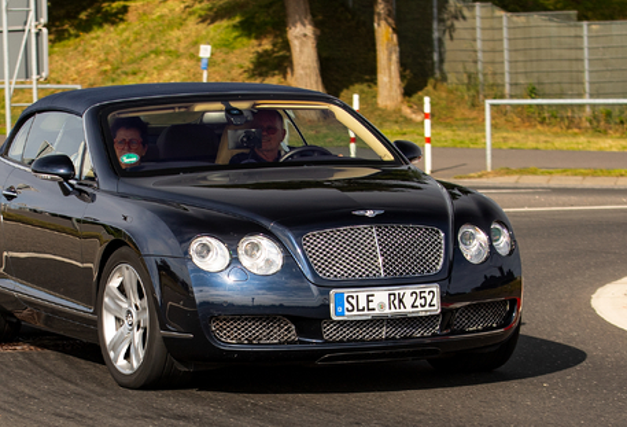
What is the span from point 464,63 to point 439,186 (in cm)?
2901

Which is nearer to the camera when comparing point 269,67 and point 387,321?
point 387,321

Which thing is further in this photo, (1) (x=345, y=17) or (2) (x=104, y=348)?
(1) (x=345, y=17)

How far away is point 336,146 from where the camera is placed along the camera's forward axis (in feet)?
24.6

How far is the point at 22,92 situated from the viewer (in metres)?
40.0

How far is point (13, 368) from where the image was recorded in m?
6.94

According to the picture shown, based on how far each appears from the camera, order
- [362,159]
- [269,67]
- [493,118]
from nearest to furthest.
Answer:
[362,159] < [493,118] < [269,67]

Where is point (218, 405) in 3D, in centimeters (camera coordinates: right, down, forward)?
(-43, 88, 597)

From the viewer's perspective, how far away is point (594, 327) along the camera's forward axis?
27.0ft

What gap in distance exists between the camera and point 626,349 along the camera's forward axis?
24.4 ft

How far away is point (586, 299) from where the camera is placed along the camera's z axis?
9.34 metres

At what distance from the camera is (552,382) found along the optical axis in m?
6.56

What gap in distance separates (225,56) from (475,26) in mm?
7806

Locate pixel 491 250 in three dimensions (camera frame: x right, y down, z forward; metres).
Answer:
(0.86, 0.18, 6.36)

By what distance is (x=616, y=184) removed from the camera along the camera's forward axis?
19.5 metres

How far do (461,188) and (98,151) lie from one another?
1.94 metres

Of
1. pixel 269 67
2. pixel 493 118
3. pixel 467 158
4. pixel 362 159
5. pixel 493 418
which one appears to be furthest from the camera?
pixel 269 67

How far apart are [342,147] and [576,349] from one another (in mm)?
1749

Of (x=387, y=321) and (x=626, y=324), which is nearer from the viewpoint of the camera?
(x=387, y=321)

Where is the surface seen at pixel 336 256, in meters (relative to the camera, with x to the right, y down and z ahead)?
(0.11, 0.19, 5.96)

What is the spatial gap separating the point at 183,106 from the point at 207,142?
333mm

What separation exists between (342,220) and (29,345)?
259 centimetres

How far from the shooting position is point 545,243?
12.6m
